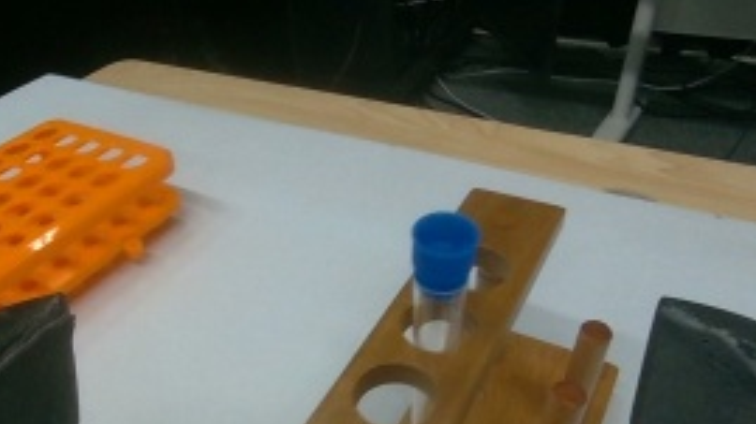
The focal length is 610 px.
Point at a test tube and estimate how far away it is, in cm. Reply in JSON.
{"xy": [442, 228], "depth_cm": 15.4}
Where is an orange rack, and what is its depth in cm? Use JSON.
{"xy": [1, 237], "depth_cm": 31.9}
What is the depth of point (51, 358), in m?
0.08
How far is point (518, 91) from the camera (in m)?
1.86
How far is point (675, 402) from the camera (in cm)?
7.9
